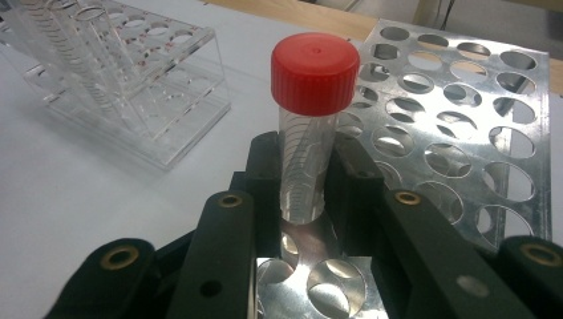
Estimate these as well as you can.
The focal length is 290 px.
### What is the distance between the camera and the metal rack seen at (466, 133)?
13.2 cm

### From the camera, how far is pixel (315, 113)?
6.5 cm

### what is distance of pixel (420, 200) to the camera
7.3 cm

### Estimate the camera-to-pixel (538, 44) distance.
154.3 cm

